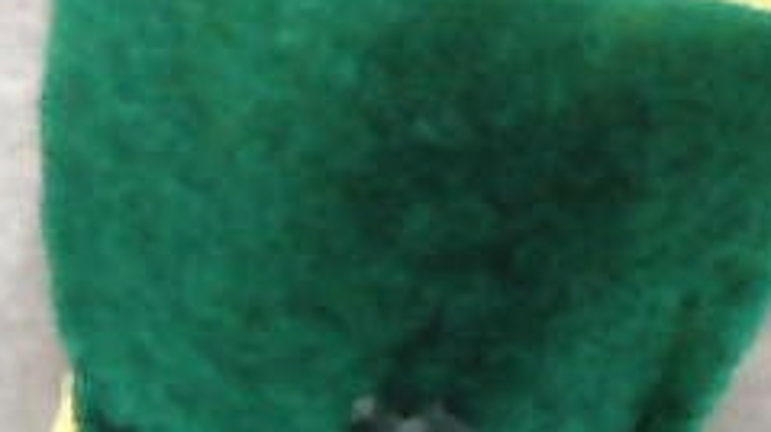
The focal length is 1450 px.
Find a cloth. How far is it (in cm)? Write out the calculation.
Location: (443, 162)
Edges: (52, 298), (727, 382)
Apparent size = √((727 - 52)² + (382 - 298)²) = 680 px
Actual size ≈ 6.7 cm
Depth = focal length × actual size / apparent size = 1450 × 6.7 / 680 = 14.3 cm
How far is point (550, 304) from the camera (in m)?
0.136
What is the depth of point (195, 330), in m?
0.138
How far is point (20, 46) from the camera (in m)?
0.155
